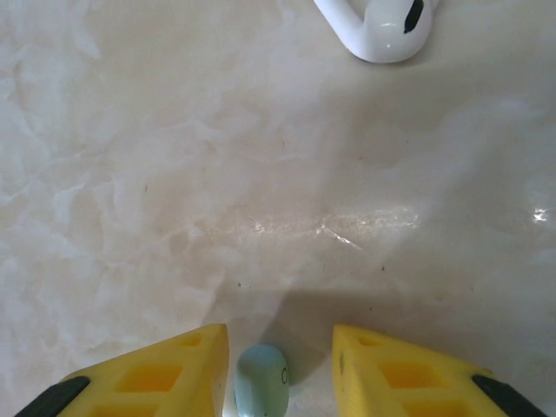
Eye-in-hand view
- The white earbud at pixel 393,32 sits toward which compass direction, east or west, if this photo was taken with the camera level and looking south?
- west
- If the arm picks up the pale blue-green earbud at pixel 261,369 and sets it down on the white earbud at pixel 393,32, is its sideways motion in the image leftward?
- no
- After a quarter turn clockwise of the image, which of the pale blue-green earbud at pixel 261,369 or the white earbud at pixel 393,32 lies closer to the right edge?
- the white earbud
